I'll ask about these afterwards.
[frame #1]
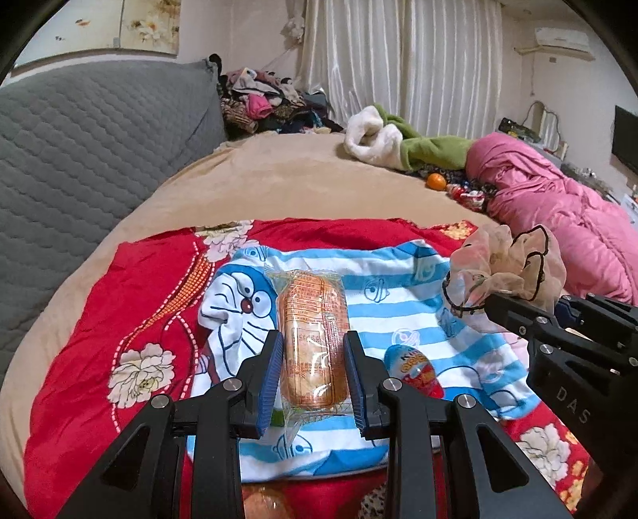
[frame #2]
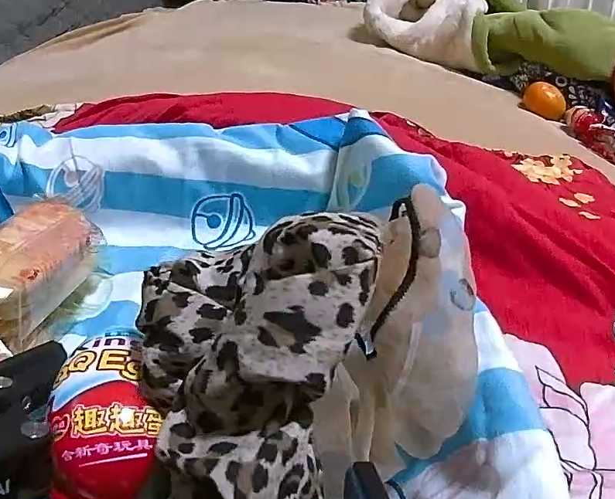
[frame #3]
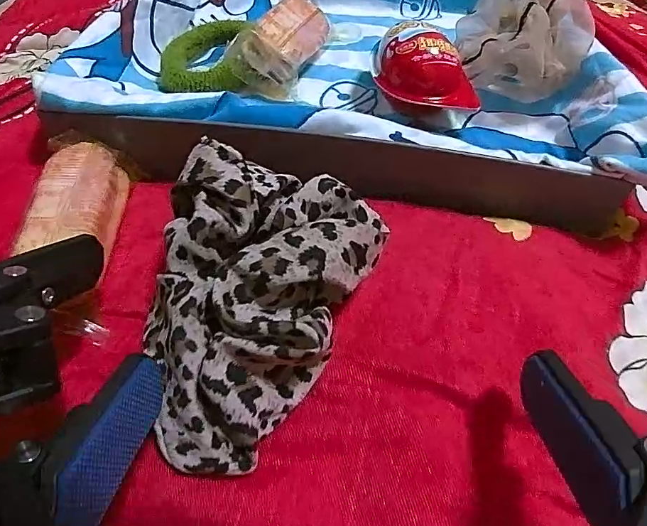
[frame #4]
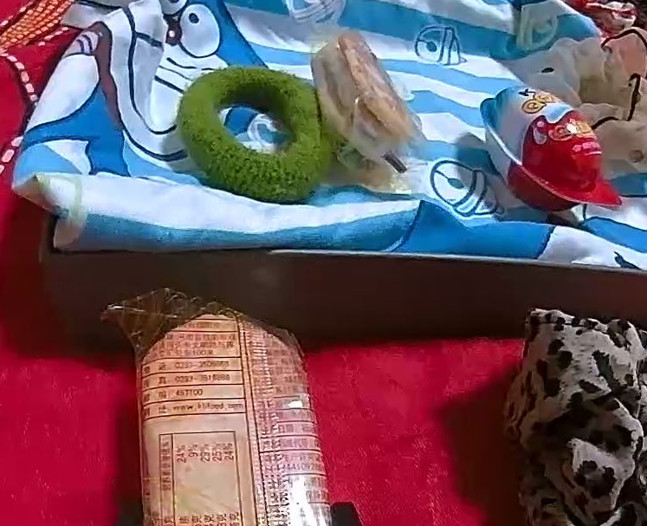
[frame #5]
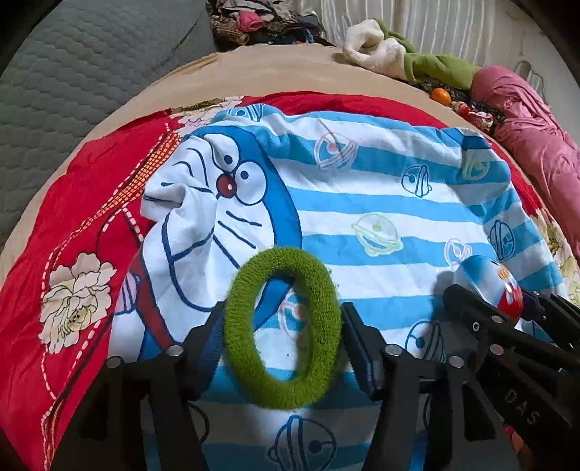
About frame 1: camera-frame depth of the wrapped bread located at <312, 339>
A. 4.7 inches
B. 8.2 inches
A. 4.7 inches
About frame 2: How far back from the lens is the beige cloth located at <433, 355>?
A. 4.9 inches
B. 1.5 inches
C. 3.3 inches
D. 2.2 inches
A. 4.9 inches
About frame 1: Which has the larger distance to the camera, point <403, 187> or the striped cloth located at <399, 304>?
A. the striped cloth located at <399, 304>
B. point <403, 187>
B. point <403, 187>
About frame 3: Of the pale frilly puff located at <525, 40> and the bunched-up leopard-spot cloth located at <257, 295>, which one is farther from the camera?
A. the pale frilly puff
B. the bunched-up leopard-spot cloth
A. the pale frilly puff
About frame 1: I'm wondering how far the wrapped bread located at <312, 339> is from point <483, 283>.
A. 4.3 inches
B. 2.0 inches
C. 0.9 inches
A. 4.3 inches
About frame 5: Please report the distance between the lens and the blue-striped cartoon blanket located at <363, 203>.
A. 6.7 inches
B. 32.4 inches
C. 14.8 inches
A. 6.7 inches
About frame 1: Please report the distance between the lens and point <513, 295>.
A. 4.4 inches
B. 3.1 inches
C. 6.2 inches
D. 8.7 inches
A. 4.4 inches
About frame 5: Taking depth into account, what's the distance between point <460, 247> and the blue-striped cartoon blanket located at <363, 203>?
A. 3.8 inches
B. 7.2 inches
A. 3.8 inches
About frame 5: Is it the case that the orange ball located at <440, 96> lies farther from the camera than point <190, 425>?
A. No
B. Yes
B. Yes
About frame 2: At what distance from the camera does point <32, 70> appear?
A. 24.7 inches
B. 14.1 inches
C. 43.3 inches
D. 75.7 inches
A. 24.7 inches
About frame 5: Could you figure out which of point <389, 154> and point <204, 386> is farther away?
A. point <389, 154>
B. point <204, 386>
A. point <389, 154>
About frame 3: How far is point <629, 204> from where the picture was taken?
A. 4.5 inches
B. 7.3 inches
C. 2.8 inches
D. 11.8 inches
B. 7.3 inches
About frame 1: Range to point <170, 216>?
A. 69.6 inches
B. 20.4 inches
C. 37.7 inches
B. 20.4 inches
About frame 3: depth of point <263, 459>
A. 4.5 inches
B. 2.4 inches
A. 4.5 inches
